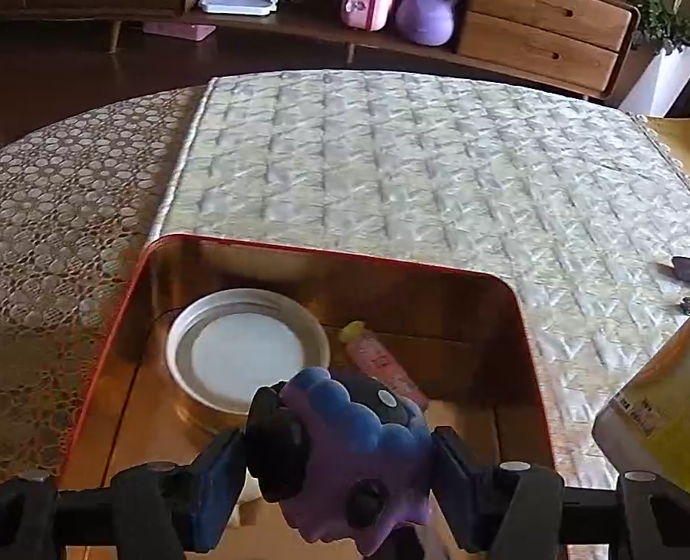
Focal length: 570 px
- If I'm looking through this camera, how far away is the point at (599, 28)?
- Roughly 58.6 inches.
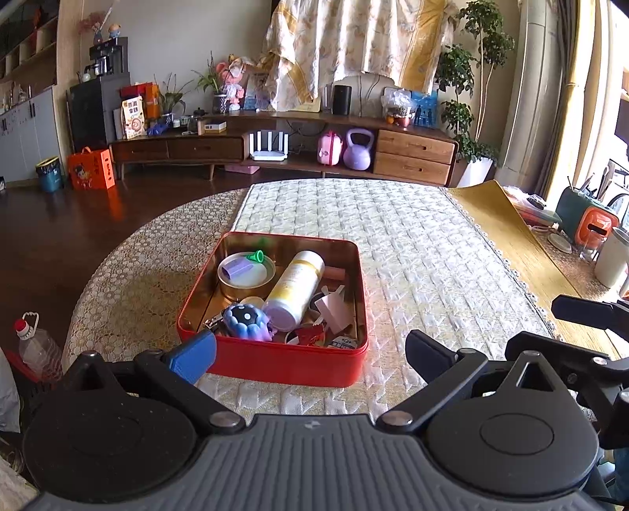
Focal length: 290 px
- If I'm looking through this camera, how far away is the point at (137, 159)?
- Roughly 72.8 inches.
